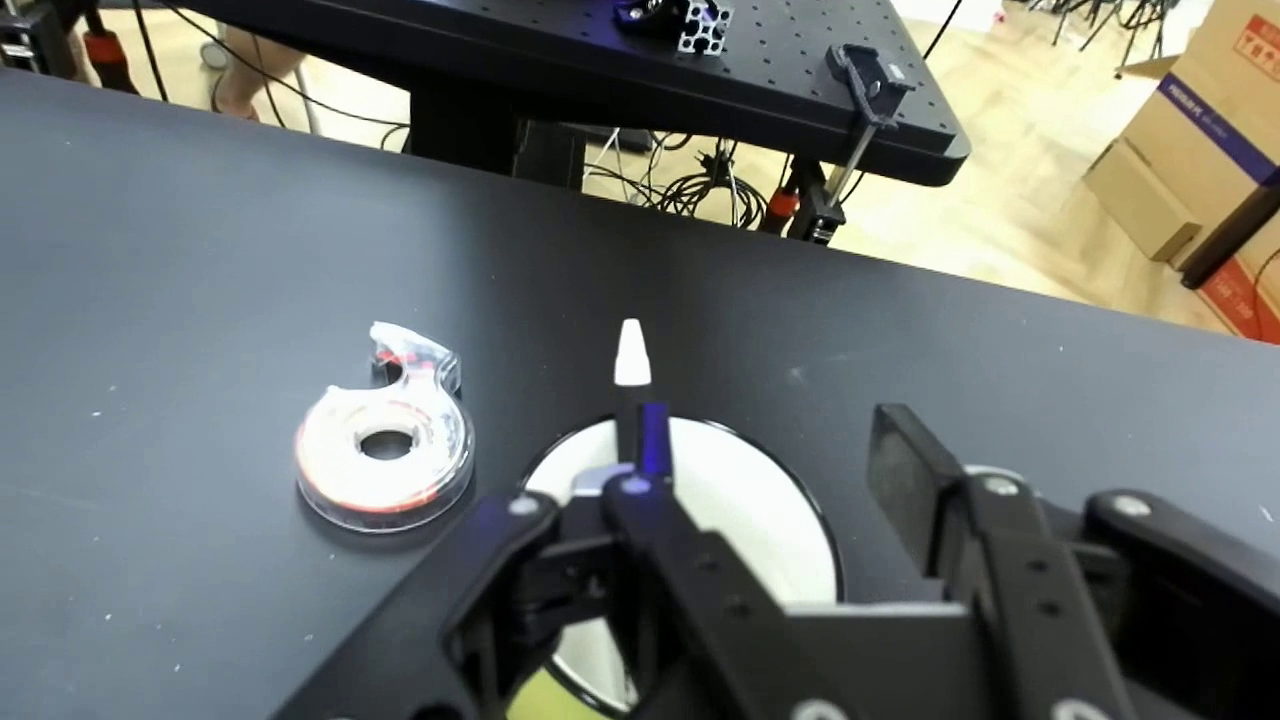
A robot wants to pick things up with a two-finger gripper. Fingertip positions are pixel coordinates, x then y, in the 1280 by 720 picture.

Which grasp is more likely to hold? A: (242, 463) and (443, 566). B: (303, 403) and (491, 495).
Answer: B

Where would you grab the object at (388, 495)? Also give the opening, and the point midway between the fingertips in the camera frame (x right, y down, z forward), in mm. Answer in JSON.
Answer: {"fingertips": [[303, 401], [502, 469]], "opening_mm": 84, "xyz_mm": [-97, 29, 296]}

